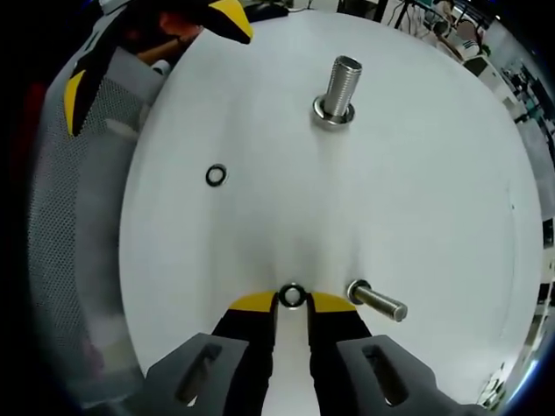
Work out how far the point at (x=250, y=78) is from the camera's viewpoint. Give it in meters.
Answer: ~0.169 meters.
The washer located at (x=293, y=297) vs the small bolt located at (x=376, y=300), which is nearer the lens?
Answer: The small bolt.
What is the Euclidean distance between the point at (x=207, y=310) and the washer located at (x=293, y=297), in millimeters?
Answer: ~67 millimeters.
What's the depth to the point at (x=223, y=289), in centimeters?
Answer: ~12.4 centimeters.
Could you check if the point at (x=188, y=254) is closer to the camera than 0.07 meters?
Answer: No.
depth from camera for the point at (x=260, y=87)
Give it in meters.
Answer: ~0.164 meters.
